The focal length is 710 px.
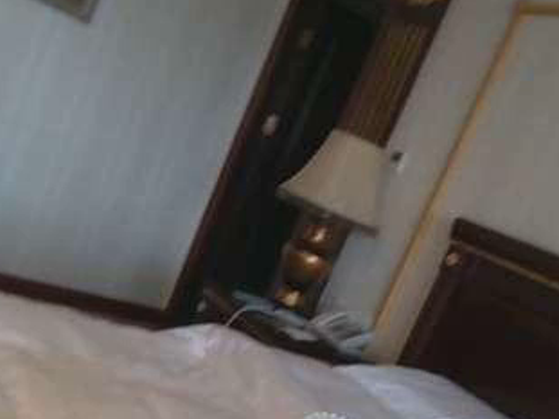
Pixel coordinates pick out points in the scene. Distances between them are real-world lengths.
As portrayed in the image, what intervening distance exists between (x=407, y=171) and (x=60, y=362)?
1.878m

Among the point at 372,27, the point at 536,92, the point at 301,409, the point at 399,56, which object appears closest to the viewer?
the point at 301,409

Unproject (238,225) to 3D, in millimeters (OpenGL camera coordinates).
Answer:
(-235, -96, -4015)

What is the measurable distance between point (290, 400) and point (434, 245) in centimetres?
130.9

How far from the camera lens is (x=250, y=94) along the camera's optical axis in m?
4.029

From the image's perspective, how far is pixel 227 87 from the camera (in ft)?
12.949

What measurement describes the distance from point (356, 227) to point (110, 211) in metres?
1.525

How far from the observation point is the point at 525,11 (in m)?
2.694

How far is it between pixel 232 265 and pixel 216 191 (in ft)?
1.419

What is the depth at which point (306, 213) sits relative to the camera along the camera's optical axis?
296.1 cm

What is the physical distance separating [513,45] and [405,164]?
0.586 metres

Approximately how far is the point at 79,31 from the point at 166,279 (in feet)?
4.632

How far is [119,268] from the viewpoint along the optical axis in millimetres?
3869

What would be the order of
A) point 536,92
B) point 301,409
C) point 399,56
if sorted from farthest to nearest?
point 399,56, point 536,92, point 301,409

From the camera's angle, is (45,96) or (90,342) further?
(45,96)

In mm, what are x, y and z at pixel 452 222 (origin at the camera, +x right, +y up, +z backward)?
(635, -51, -2654)

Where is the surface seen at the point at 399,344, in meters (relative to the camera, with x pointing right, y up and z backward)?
(0.455, -0.512, -2.666)

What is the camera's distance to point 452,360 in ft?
7.906

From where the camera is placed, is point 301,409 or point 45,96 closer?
point 301,409

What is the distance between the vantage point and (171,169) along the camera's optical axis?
12.767 ft

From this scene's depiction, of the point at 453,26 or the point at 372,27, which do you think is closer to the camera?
the point at 453,26

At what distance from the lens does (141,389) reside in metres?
1.397

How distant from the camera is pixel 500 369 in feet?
7.429
